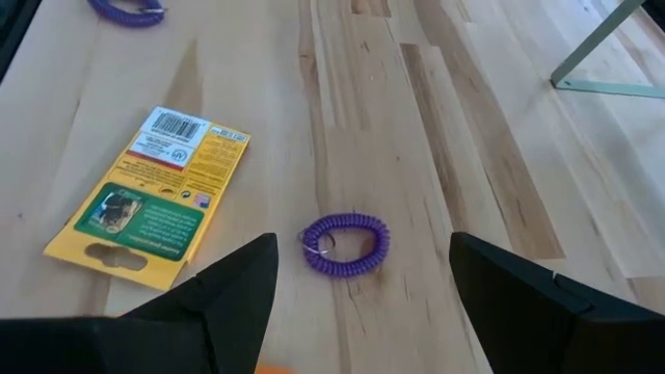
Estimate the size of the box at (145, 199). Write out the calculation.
Actual size ≈ 11.3 cm
Edge pixels: (109, 273), (187, 116)
Apparent size = √((187 - 109)² + (273 - 116)²) = 175 px
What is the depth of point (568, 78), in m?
0.365
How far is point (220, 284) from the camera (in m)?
0.069
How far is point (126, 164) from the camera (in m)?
0.210
